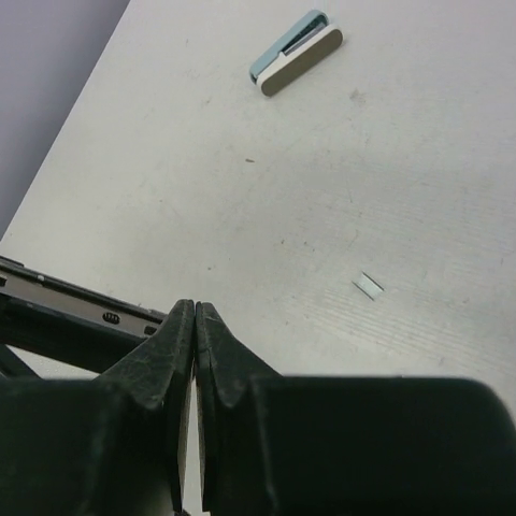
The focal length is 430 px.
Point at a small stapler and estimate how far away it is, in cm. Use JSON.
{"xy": [313, 38], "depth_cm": 45.7}
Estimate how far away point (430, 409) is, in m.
0.032
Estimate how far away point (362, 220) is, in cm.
38.9
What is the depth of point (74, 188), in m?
0.639
